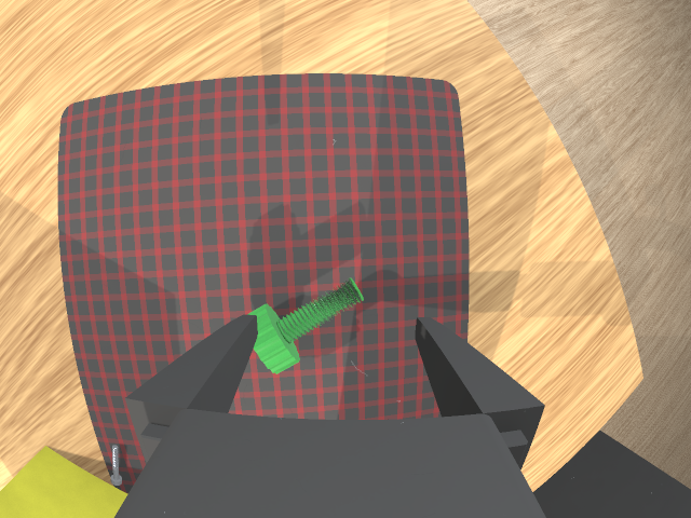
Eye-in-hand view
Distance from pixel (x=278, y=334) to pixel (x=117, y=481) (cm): 19.3 cm
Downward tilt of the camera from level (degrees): 80°
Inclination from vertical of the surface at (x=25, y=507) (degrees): 0°
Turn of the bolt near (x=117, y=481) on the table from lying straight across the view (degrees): 76°
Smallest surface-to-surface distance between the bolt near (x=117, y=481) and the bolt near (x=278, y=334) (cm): 14.7 cm
